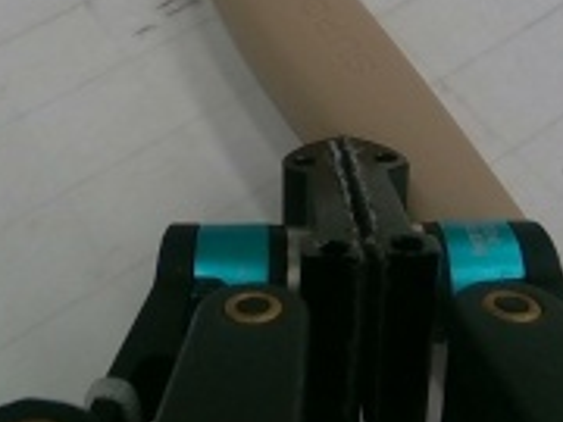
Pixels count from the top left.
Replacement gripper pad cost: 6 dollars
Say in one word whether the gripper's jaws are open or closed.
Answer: Closed
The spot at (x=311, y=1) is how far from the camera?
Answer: 4.1 inches.
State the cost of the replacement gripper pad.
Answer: 6 dollars
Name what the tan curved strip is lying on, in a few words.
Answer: A pale surface with lines
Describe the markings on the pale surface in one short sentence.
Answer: It has faint straight lines running across it and a few dark marks near the top.
